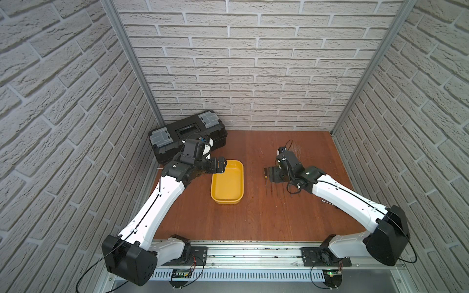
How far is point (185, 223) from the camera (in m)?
0.847
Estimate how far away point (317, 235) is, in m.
0.817
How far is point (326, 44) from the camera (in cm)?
83.7
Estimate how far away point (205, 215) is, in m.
0.870
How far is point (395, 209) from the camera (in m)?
0.437
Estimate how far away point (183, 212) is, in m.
0.885
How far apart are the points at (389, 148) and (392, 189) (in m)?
0.183
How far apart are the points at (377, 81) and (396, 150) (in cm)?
36.2
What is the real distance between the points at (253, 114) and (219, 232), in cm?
72.7
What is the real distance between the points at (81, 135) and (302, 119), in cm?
113.5
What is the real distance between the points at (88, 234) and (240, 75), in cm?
95.5
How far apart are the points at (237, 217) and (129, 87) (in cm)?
83.3
